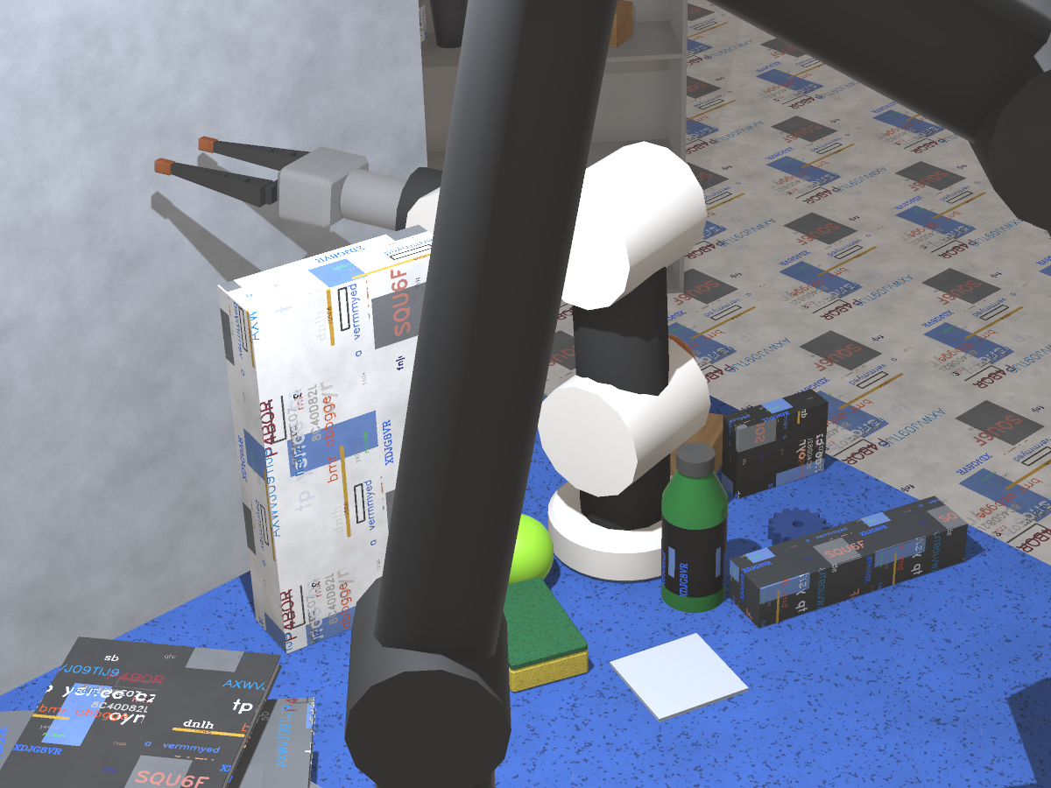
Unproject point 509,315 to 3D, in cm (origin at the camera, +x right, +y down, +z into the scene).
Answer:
(-0.9, -4.2, 112.4)

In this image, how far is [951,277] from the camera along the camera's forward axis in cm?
372.1

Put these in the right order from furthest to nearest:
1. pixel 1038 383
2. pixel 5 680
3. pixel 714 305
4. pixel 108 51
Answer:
pixel 714 305 > pixel 1038 383 > pixel 5 680 > pixel 108 51

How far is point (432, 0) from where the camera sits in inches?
136.97

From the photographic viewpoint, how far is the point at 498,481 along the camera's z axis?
3.878ft

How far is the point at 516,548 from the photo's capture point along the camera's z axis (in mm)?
1658

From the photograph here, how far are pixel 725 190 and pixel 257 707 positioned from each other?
2.753m

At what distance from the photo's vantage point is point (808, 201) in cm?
400.2

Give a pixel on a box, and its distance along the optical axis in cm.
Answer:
(321, 423), 155.2 cm

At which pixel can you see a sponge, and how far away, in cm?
(540,636), 159.5 cm

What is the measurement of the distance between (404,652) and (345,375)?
1.163 ft

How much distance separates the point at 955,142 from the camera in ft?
13.853

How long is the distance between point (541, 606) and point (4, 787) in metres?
0.450

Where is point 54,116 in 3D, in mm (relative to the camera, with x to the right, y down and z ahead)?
(-418, -247, 1848)

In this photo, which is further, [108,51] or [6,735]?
[108,51]

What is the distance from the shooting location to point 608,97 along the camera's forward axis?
366.5 cm

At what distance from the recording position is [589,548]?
1.689 metres

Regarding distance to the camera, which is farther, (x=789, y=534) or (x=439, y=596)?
(x=789, y=534)

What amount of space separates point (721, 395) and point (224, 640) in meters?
1.839
